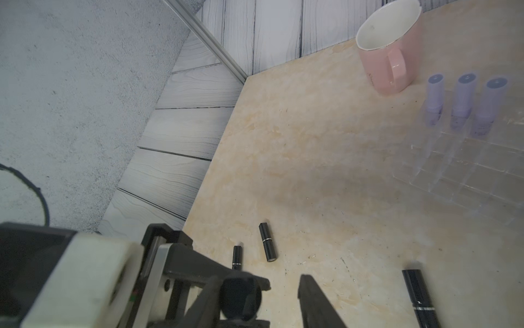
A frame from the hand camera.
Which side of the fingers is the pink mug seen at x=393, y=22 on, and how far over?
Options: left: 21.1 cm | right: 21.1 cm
right: 21.1 cm
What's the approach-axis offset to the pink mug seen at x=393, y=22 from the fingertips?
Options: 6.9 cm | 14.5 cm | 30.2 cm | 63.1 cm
30.2 cm
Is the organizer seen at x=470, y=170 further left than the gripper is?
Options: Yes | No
No
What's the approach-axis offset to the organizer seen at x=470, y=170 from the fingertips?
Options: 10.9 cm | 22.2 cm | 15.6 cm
15.6 cm
